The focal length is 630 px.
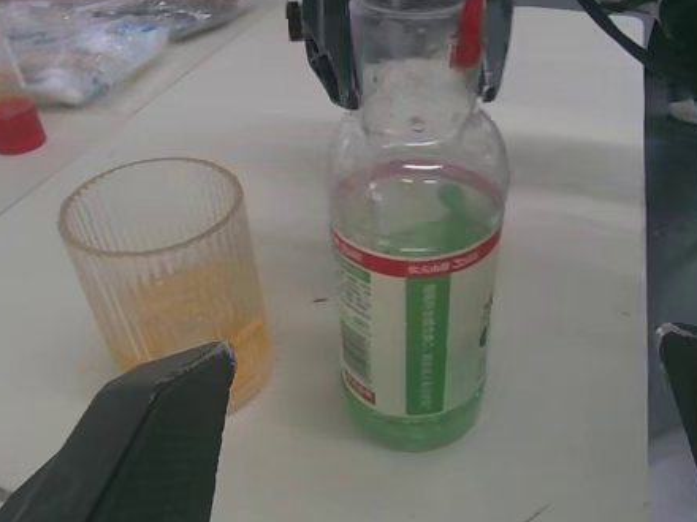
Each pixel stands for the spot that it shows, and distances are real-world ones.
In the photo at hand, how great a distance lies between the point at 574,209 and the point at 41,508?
362 mm

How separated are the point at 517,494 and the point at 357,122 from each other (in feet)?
0.489

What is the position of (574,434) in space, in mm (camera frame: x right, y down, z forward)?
(94, 72, 249)

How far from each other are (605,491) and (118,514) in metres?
0.214

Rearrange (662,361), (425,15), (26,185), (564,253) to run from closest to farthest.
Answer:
(662,361)
(425,15)
(564,253)
(26,185)

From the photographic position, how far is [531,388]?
27.0 cm

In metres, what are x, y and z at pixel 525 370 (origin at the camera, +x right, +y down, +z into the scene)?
(0.081, 0.051, 0.279)

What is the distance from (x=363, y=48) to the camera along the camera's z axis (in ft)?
0.590

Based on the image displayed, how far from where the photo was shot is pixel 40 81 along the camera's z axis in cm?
51.5

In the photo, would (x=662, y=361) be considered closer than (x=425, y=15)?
Yes

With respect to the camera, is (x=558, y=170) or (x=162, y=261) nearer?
(x=162, y=261)

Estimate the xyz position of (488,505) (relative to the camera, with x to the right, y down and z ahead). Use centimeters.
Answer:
(5.3, 9.2, 22.7)

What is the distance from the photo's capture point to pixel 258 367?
27.9 centimetres

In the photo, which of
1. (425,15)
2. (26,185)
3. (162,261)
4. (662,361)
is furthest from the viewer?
(26,185)

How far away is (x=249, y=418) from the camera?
271mm

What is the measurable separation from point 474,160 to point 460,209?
0.015 metres

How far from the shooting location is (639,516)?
218mm

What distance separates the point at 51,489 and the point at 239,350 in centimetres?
20.3

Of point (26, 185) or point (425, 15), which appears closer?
point (425, 15)

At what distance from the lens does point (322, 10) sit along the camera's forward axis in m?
0.221

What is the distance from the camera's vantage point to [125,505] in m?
0.063

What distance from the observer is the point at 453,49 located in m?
0.172

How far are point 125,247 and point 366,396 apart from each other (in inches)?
4.65
